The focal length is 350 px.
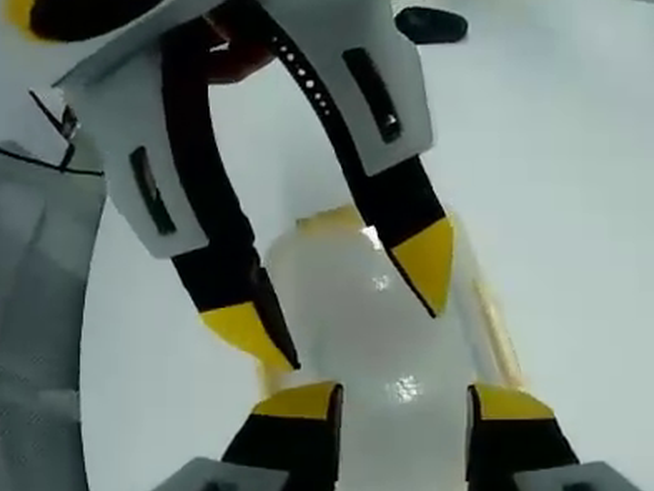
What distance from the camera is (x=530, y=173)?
251mm

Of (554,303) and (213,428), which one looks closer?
(554,303)

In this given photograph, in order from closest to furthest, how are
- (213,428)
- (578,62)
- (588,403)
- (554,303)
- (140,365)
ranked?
(588,403) < (554,303) < (213,428) < (140,365) < (578,62)

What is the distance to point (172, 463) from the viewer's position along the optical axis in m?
0.217

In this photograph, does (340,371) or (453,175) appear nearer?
(340,371)

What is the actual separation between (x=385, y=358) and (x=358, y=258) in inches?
2.98

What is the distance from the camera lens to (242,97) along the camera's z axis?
0.392 metres

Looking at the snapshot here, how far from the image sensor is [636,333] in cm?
17.0

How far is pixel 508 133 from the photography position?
0.275 metres

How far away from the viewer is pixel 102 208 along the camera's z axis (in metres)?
0.375

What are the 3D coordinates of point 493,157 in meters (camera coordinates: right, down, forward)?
(0.140, -0.074, 0.267)

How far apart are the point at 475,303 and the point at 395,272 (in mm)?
60

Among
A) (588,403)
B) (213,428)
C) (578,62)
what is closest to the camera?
(588,403)

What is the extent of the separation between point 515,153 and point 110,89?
29.3 centimetres

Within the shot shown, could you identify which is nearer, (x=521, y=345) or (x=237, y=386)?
(x=521, y=345)

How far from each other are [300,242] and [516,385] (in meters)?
0.188

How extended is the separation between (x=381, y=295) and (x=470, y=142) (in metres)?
0.158

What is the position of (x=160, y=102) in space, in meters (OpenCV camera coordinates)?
(-0.047, -0.037, 0.083)

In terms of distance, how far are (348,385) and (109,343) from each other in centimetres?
23.2

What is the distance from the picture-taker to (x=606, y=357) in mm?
173

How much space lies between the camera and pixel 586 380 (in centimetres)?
17.2

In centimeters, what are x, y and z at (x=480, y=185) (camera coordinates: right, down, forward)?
(12.2, -4.7, 25.9)

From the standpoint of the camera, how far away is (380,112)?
90 mm
